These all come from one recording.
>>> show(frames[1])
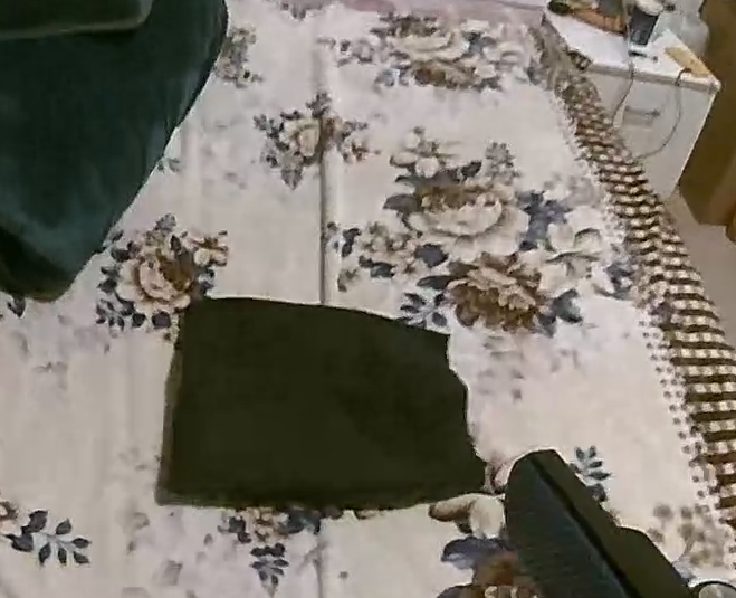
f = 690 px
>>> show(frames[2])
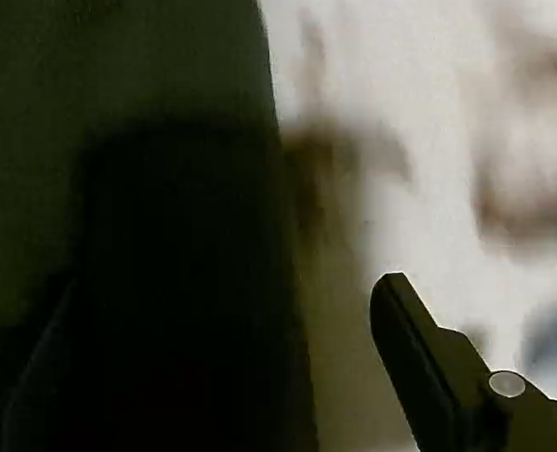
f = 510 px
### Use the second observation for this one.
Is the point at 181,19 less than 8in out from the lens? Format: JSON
{"answer": true}

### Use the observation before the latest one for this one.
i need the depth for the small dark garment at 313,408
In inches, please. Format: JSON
{"answer_in": 29.0}

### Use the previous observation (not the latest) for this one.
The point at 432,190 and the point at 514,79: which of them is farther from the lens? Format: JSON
{"answer": "point at 514,79"}

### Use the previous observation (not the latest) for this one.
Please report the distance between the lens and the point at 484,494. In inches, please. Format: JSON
{"answer_in": 28.0}

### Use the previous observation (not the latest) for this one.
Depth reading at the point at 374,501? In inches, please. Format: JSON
{"answer_in": 27.2}

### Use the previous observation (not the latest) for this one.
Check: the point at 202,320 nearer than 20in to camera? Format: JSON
{"answer": false}

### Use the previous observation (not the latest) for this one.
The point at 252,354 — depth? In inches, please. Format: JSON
{"answer_in": 30.5}

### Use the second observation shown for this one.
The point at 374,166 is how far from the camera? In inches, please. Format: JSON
{"answer_in": 5.8}

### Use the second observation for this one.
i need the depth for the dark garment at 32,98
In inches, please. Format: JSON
{"answer_in": 5.2}

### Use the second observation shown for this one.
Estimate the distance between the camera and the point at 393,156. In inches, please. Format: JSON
{"answer_in": 5.7}

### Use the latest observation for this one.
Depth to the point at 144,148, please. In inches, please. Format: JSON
{"answer_in": 4.9}

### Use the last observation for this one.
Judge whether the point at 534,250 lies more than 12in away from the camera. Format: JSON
{"answer": false}

